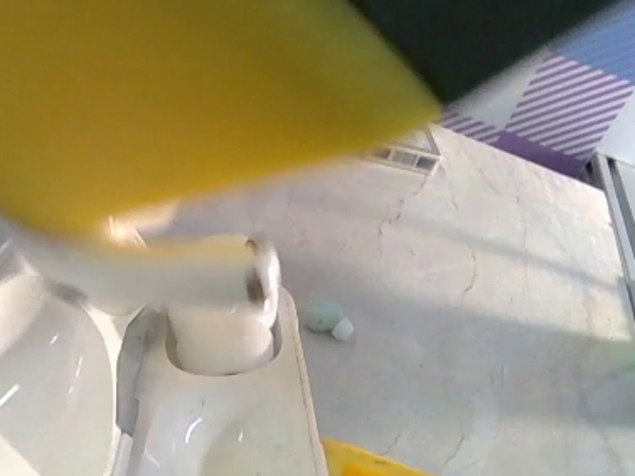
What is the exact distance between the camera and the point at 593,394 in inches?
15.93

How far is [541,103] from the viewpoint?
695mm

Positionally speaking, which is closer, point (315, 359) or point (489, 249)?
point (315, 359)

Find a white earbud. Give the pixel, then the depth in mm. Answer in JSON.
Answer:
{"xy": [224, 323], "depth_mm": 80}

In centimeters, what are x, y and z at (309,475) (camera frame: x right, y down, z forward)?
(-0.1, 2.2, 6.2)

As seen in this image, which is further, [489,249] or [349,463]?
[489,249]

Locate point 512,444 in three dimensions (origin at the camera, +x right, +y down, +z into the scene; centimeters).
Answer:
(9.7, 10.4, 35.1)

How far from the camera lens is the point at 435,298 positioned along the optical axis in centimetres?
42.5

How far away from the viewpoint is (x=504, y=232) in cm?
51.8

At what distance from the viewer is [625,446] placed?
379 mm

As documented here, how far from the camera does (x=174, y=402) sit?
0.070 m

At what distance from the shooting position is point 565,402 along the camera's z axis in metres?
0.391

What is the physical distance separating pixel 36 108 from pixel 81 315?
32 mm

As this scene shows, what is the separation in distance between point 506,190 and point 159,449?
1.782 ft

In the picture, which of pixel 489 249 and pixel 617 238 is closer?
pixel 489 249

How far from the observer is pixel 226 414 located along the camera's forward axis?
0.069m

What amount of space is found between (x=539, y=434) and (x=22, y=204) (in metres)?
0.357

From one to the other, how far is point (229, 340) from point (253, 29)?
0.157 ft

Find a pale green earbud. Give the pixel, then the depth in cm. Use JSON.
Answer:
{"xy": [327, 322], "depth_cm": 36.5}
